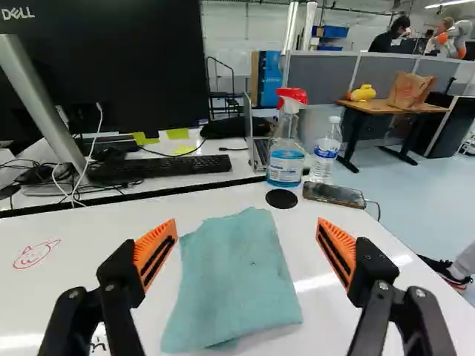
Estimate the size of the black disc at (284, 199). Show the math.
Real size ≈ 8.7 cm
Edges: (266, 199), (297, 199)
Apparent size = 297 − 266 = 31 px
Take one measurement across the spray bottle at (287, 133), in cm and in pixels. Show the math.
Real size ≈ 26.3 cm
Edges: (283, 187), (292, 88)
Apparent size = √((292 − 283)² + (187 − 88)²) = 99 px
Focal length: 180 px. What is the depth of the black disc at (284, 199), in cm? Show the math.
Depth = focal length × real size ÷ apparent size = 180 × 8.7 ÷ 31 = 50.5 cm
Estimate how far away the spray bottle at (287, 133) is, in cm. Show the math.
Depth = focal length × real size ÷ apparent size = 180 × 26.3 ÷ 99 = 47.8 cm
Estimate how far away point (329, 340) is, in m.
0.24
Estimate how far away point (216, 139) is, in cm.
88.3
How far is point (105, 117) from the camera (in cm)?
52.1
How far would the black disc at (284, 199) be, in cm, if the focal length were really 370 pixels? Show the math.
Depth = focal length × real size ÷ apparent size = 370 × 8.7 ÷ 31 = 103.8 cm
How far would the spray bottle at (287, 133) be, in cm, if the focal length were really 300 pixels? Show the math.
Depth = focal length × real size ÷ apparent size = 300 × 26.3 ÷ 99 = 79.7 cm
